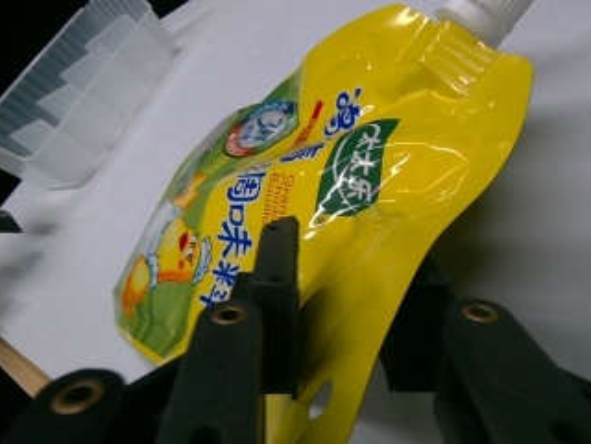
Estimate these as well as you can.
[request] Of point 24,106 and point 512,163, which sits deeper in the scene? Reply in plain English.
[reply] Point 24,106, it's more distant.
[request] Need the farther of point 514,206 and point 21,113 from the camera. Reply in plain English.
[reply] Point 21,113 is the farther one.
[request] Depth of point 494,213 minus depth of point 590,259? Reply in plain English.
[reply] Around 2.7 cm deeper.
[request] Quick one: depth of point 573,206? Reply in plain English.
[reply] The camera is 12.0 cm from point 573,206.
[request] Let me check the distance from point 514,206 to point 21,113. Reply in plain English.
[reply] Just about 52.8 cm.
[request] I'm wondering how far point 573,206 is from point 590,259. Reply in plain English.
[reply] Roughly 1.9 cm in a straight line.
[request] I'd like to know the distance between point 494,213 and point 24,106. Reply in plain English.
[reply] The distance is about 52.4 cm.
